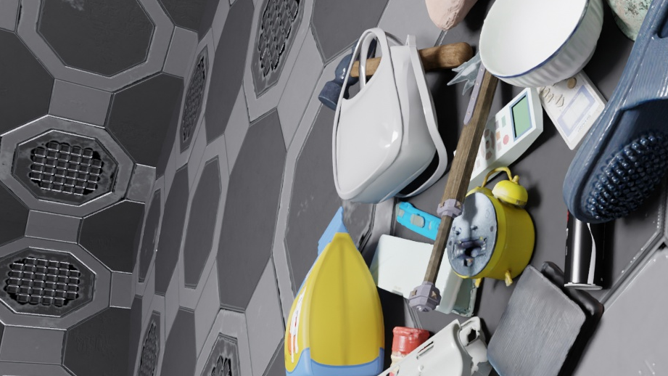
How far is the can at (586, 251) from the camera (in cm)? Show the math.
Endpoints: (585, 222), (583, 290)
Real size ≈ 5.5 cm
Size in the image = √((585 - 583)² + (290 - 222)²) = 68 px
Focal length ≈ 670 px
Distance from the camera = focal length · real size / size in the image = 670 · 5.5 / 68 = 54.2 cm
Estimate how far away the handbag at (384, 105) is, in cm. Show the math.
Endpoints: (377, 27), (377, 203)
Real size ≈ 21.9 cm
Size in the image = 203 - 27 = 176 px
Distance from the camera = focal length · real size / size in the image = 670 · 21.9 / 176 = 83.4 cm
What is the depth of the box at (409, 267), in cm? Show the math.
Endpoints: (373, 255), (476, 294)
Real size ≈ 12.5 cm
Size in the image = √((476 - 373)² + (294 - 255)²) = 110 px
Distance from the camera = focal length · real size / size in the image = 670 · 12.5 / 110 = 76.1 cm
